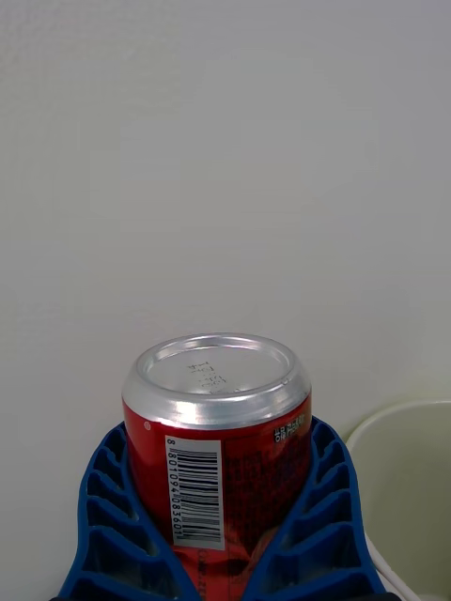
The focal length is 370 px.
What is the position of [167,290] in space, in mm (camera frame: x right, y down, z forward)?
(-31, -6, 202)

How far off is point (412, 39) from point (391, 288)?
0.18 m

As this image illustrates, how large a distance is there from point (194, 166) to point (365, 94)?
13.8cm

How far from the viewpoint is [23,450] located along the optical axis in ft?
0.59

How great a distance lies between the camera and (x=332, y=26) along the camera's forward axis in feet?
0.74

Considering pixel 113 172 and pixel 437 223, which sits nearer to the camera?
pixel 113 172

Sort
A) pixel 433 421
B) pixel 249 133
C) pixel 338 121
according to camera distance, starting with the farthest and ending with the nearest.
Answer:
1. pixel 433 421
2. pixel 338 121
3. pixel 249 133

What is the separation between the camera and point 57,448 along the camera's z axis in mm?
188

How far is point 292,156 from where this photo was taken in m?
0.23

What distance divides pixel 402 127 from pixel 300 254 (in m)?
0.13

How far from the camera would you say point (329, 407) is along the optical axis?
28.8 cm

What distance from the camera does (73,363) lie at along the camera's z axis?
185 millimetres

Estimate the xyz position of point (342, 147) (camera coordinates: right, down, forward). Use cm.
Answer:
(7.9, -10.4, 24.6)

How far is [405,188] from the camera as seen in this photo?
0.28 metres

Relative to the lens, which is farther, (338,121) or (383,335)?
(383,335)

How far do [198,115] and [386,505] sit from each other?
1.114 feet

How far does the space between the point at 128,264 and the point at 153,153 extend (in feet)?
0.19

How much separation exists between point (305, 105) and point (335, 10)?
2.37 inches

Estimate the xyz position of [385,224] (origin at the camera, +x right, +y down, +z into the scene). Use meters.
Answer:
(0.122, -0.059, 0.277)

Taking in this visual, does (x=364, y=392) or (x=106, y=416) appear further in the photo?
(x=364, y=392)

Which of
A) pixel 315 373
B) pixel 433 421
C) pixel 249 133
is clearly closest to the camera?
pixel 249 133

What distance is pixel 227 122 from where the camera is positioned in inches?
8.10

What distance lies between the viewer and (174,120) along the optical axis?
0.19 metres
